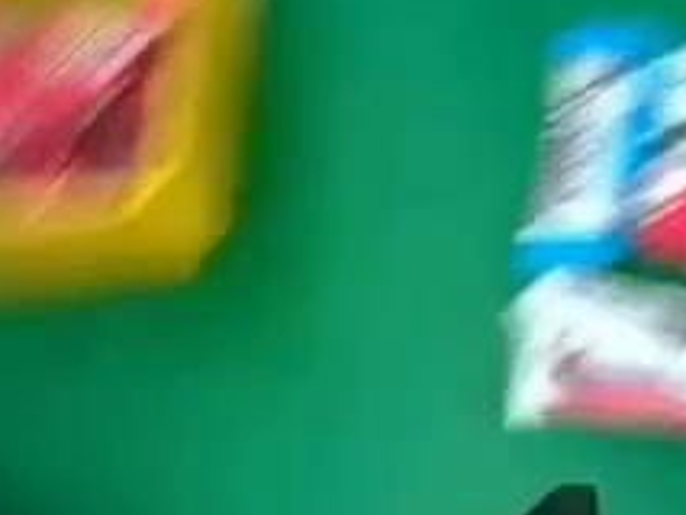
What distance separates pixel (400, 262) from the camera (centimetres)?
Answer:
35.4 centimetres
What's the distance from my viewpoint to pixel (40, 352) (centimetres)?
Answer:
37.9 centimetres
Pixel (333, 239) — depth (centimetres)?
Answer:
36.6 centimetres
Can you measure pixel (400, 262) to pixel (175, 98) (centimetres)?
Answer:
8.4 centimetres
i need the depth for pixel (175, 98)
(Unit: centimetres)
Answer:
33.9 centimetres
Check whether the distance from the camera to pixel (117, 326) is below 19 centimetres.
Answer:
nope
